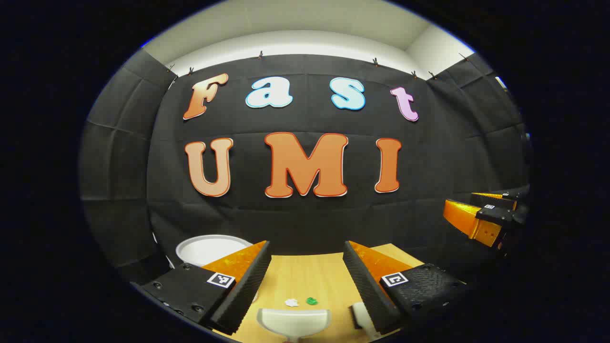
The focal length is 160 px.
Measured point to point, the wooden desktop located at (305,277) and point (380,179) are 600 mm apart.
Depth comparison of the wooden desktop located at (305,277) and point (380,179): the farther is point (380,179).
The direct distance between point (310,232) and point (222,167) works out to 530 mm.
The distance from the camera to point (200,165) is 618 mm.
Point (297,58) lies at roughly 646 mm from the camera.
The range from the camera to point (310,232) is 662 mm.
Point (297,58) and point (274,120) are 505 mm apart.
